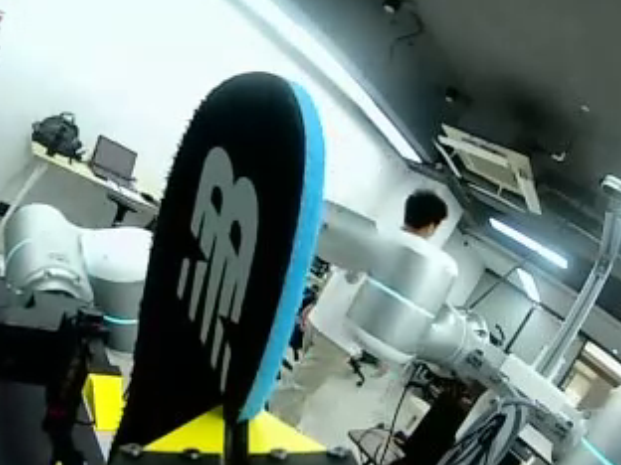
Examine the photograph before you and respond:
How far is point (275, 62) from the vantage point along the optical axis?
3841 mm

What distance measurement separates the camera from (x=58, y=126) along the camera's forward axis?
101.58 inches

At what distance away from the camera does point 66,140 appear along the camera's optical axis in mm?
2610

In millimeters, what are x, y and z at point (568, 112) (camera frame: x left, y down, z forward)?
(-2661, -1225, 3550)

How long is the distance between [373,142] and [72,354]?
506.0 centimetres

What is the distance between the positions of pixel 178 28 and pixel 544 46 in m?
3.149

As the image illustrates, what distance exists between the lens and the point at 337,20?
372.4cm

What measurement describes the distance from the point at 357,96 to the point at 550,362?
383.2 centimetres

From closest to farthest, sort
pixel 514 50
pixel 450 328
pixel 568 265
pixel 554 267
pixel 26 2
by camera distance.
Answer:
pixel 450 328, pixel 26 2, pixel 514 50, pixel 568 265, pixel 554 267

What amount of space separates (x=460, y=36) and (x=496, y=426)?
13.017 feet

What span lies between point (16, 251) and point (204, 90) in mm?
3411

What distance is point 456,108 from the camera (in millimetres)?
5096

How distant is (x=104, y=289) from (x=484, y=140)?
428.5 centimetres

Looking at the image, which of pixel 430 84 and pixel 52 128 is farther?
pixel 430 84

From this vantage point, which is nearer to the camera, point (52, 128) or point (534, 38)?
point (52, 128)

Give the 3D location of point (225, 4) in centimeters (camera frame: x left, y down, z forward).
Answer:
(66.5, -204.9, 330.6)

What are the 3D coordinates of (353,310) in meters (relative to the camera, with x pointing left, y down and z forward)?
(-0.063, 0.112, 0.598)

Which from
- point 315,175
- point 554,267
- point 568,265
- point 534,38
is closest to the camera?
point 315,175

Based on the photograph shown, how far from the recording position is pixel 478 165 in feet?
15.244

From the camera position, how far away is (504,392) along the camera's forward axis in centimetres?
79.0

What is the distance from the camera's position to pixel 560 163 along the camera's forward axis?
14.647 ft

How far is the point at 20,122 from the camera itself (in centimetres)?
258.2

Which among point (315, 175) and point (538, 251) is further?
point (538, 251)
